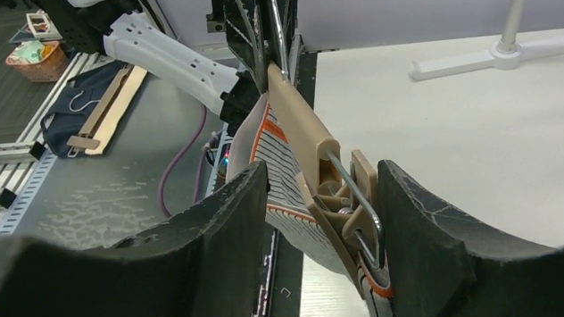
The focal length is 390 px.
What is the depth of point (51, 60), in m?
2.19
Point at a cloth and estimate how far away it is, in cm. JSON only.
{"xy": [66, 117], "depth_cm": 80.8}
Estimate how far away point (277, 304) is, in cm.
51.8
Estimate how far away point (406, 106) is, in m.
0.70
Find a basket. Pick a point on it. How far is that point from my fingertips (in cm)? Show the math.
Where the fingertips would meet: pixel (321, 167), depth ≈ 15.0 cm
Basket: pixel (45, 70), depth ≈ 221.9 cm
Ahead = object depth - fingertip depth = 221.9 - 15.0 = 206.9 cm
Right of the fingertips ≈ -162.7 cm
Down from the fingertips ≈ -32.3 cm
Straight-line distance = √(ahead² + right² + down²) = √(206.9² + (-162.7)² + (-32.3)²) = 265.2 cm
